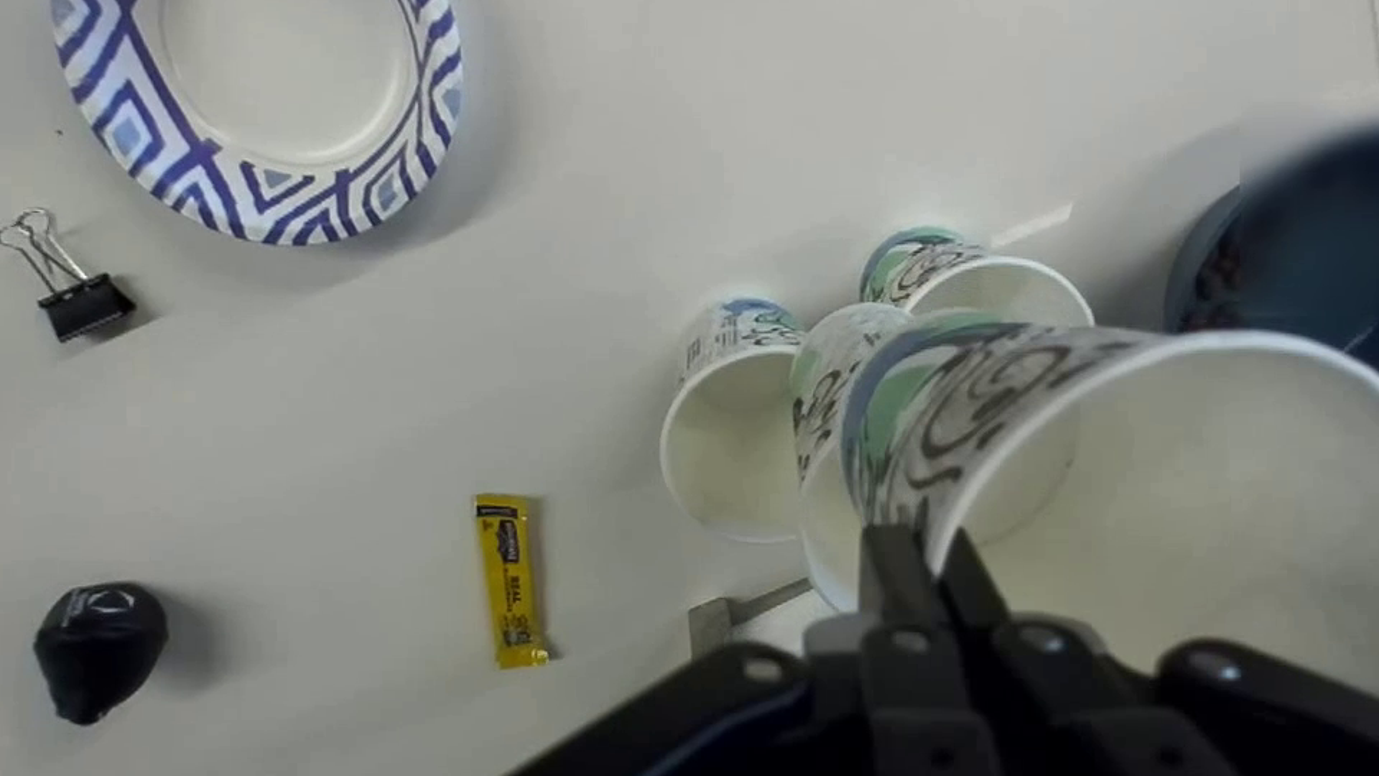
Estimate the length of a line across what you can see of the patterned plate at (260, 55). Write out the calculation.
Actual size ≈ 14.9 cm
Edges: (72, 94), (460, 94)
Size in the image = 460 − 72 = 388 px
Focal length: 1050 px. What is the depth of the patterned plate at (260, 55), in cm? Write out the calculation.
Distance from the camera = focal length × actual size ÷ size in the image = 1050 × 14.9 ÷ 388 = 40.3 cm
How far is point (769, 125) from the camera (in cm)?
47.7
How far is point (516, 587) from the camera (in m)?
0.57
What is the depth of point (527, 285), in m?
0.50
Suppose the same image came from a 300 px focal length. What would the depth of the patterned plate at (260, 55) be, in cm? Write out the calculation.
Distance from the camera = focal length × actual size ÷ size in the image = 300 × 14.9 ÷ 388 = 11.5 cm
